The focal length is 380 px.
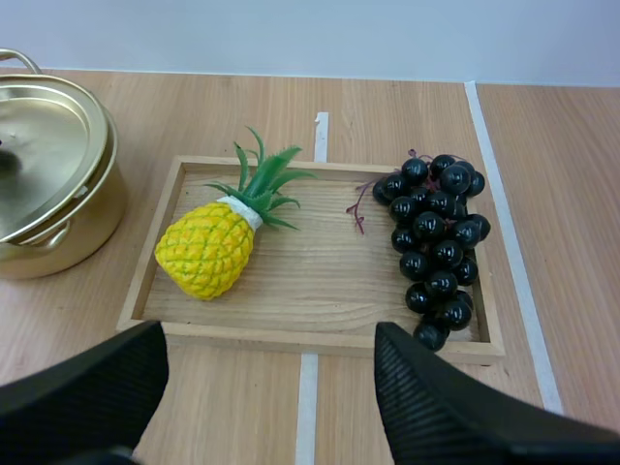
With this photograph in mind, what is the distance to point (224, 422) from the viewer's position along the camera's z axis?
0.246 meters

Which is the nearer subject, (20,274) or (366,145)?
(20,274)

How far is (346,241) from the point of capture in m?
0.308

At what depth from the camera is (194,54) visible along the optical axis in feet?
1.356

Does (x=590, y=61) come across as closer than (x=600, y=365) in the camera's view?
No

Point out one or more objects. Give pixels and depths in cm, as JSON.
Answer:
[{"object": "wooden tray", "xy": [320, 334], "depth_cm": 25.4}, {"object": "yellow pineapple", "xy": [208, 249], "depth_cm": 24.2}]

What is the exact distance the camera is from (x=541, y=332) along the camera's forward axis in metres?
0.276

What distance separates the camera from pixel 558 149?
0.369 metres

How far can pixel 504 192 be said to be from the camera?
34.2cm

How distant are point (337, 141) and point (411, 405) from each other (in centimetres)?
32.1

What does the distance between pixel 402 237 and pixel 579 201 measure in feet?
0.630

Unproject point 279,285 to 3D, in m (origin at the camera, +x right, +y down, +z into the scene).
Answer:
(-0.027, 0.038, 0.288)

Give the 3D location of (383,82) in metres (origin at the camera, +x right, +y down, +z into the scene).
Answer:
(0.077, -0.173, 0.421)

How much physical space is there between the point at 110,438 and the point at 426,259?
210 mm

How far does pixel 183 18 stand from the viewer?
0.379 metres

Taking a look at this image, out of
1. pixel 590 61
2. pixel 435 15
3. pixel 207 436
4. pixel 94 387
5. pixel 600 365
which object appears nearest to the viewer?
pixel 94 387

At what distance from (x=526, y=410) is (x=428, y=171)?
25.3 centimetres

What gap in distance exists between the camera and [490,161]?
0.362 m
